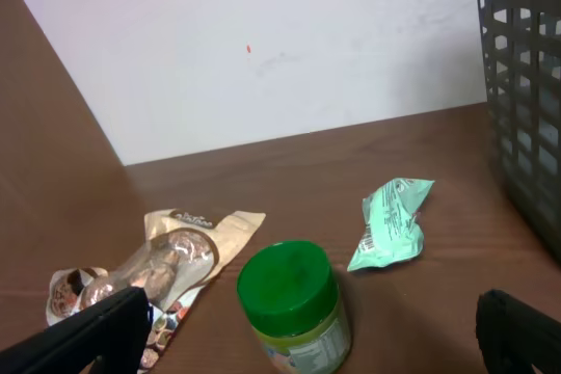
- Which horizontal direction in the frame leads the green-lidded jar to the mint packet?
- Right
- Does moving the gripper forward 20 centimetres result in the fingertips passing the green-lidded jar?
- Yes
